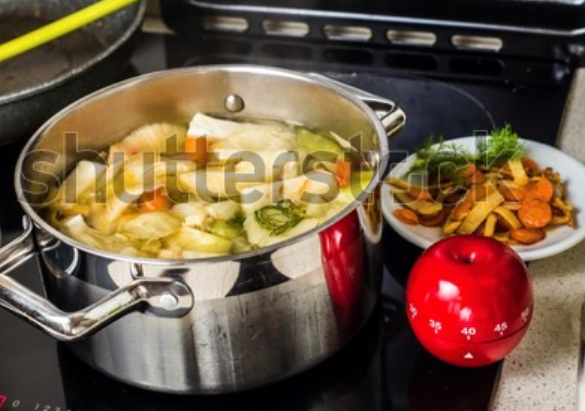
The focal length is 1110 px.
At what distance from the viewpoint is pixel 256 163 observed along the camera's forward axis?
99 centimetres

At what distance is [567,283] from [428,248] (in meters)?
0.15

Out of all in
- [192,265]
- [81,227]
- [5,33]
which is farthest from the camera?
[5,33]

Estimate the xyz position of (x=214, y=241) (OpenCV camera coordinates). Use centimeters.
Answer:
(-6, 3, 89)

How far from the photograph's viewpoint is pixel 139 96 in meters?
1.02

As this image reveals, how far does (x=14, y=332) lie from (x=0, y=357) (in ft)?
0.11

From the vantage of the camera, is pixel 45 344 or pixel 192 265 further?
pixel 45 344

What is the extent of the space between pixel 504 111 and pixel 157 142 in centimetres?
38

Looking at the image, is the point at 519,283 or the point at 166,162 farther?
the point at 166,162

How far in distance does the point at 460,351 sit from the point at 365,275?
9cm

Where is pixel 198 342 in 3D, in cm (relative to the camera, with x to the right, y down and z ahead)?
(-7, 10, 82)

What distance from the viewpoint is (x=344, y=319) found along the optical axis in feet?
2.86

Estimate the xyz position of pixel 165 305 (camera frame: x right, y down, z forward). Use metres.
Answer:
(-0.09, 0.07, 0.79)

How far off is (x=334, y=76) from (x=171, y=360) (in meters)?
0.53

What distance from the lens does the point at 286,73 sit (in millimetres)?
1006

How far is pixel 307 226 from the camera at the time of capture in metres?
0.89

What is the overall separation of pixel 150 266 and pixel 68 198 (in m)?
0.24

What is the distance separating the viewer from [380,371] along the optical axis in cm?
89

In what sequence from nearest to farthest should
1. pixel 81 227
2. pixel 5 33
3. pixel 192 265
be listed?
pixel 192 265, pixel 81 227, pixel 5 33

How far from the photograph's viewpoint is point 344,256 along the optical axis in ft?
2.74

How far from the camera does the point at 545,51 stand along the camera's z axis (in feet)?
4.05

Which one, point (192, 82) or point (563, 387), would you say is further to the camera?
point (192, 82)

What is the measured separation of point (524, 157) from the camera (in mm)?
1055
